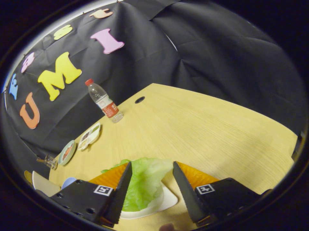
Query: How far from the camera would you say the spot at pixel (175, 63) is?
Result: Approximately 743mm
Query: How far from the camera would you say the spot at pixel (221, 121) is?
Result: Approximately 191mm
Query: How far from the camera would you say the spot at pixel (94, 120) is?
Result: Approximately 710mm
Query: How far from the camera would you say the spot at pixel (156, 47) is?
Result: Approximately 643mm
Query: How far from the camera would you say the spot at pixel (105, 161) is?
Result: Approximately 245mm
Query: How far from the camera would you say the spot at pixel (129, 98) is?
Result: Approximately 673mm
